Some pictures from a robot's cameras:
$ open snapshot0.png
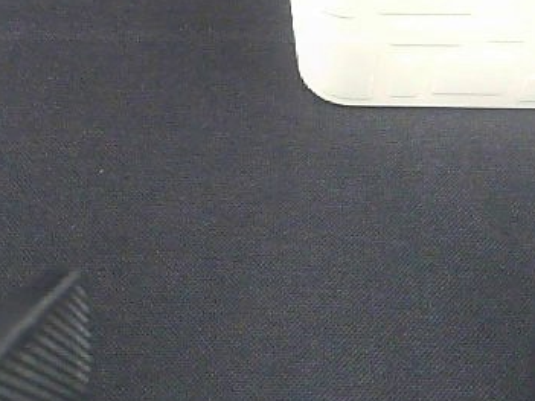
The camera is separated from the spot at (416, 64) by thirty-eight centimetres.
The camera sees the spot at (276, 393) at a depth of thirty-three centimetres.
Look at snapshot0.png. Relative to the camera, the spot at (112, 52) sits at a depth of forty-four centimetres.
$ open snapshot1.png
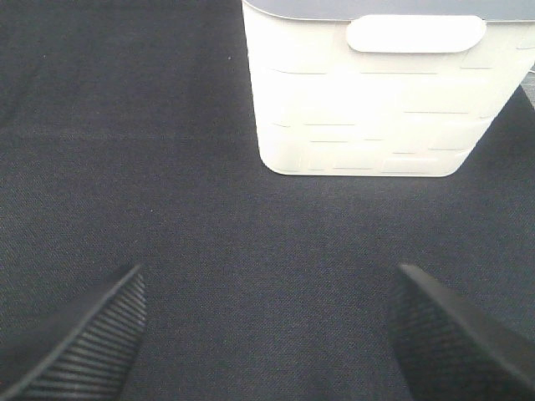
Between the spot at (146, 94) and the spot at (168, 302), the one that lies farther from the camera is the spot at (146, 94).
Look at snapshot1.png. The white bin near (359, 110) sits thirty-four centimetres from the camera.
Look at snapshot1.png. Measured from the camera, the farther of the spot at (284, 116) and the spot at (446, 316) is the spot at (284, 116).
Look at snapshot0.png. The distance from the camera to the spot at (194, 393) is thirty-three centimetres.
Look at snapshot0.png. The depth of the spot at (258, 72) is forty-three centimetres.
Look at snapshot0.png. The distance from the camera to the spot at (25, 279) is thirty-seven centimetres.
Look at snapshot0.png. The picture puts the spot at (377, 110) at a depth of forty-one centimetres.
